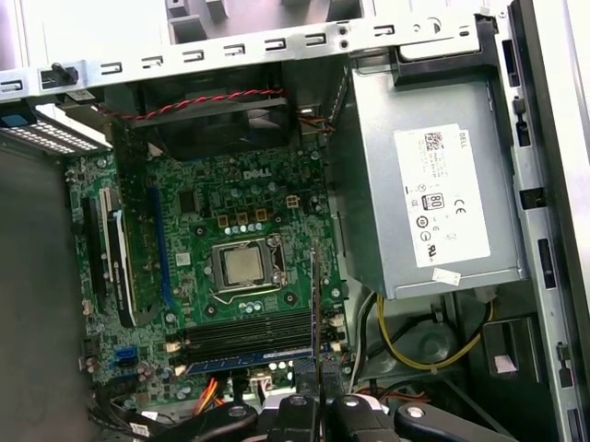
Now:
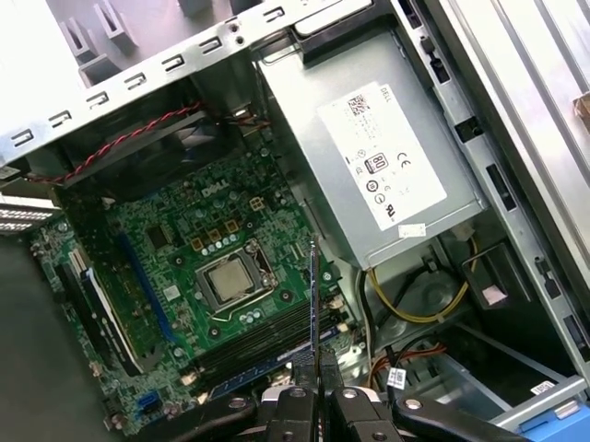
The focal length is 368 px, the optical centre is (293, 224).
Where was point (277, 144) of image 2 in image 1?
[329, 152]
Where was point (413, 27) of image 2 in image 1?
[511, 85]
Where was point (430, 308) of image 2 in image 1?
[423, 355]
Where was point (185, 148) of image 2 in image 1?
[249, 128]
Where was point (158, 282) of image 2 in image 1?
[173, 244]
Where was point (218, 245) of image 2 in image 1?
[243, 229]
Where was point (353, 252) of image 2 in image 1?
[383, 279]
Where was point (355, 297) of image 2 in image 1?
[355, 322]
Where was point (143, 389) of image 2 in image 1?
[125, 342]
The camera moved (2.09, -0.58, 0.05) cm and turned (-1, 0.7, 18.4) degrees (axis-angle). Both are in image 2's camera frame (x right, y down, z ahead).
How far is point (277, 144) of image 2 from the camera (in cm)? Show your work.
In image 1: (329, 152)
Lens distortion: small
Without the rotation = (329, 152) rotated by (1, -0.7, -18.4) degrees = (299, 138)
Shift in x = 299 − 277 = 22 px
Pixels from centre = 299 − 293 = 6 px
Depth = (focal length × move right − pixels from centre × move ahead) / shift = (368 × 2.09 − 6 × 0.05) / 22 = (769.12 − 0.3) / 22 = 768.82 / 22 = 34.9 cm
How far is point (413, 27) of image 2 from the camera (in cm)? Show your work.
In image 1: (511, 85)
Lens distortion: small
Without the rotation = (511, 85) rotated by (1, -0.7, -18.4) degrees = (451, 17)
Shift in x = 451 − 413 = 38 px
Pixels from centre = 451 − 293 = 158 px
Depth = (focal length × move right − pixels from centre × move ahead) / shift = (368 × 2.09 − 158 × 0.05) / 38 = (769.12 − 7.9) / 38 = 761.22 / 38 = 20.0 cm
